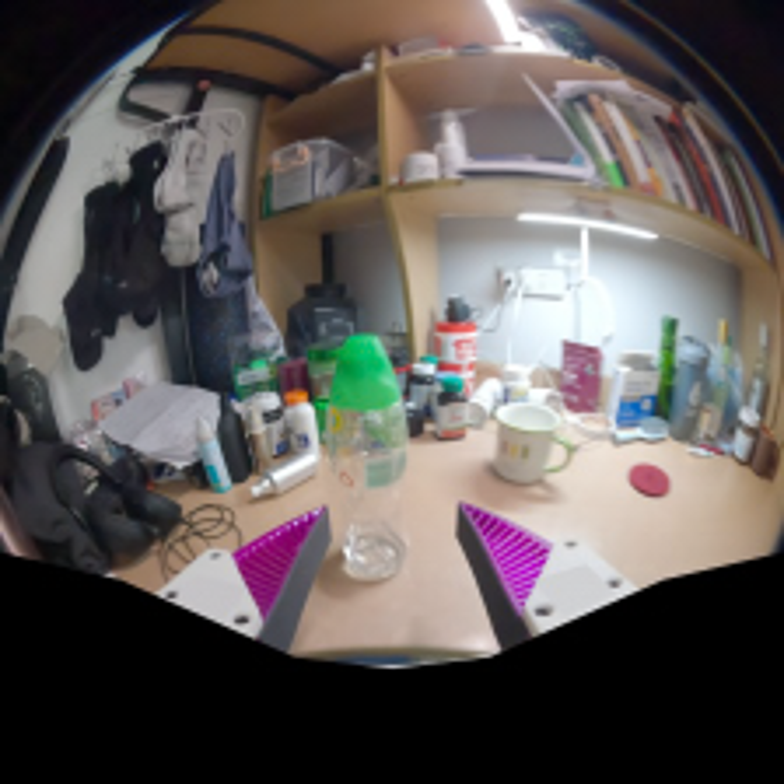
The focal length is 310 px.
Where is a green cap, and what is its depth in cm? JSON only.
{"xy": [365, 376], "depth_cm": 21.7}
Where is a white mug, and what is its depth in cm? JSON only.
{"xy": [530, 442], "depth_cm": 37.5}
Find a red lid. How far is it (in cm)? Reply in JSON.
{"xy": [645, 481], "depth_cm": 34.0}
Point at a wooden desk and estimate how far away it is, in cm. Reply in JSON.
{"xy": [596, 512], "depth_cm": 31.3}
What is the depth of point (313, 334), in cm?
68.5
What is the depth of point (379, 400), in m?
0.22
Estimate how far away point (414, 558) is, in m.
0.29
